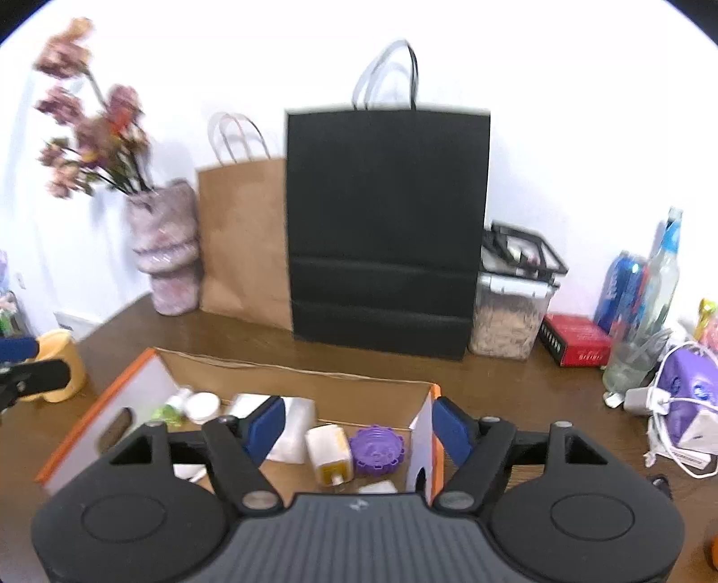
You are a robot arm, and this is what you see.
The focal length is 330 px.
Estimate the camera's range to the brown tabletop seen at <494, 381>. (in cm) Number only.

40.6

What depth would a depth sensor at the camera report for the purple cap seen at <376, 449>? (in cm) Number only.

29.1

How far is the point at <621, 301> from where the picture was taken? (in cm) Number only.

40.0

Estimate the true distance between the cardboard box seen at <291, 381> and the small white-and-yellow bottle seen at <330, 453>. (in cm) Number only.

9.1

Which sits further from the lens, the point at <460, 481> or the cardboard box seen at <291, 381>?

cardboard box seen at <291, 381>

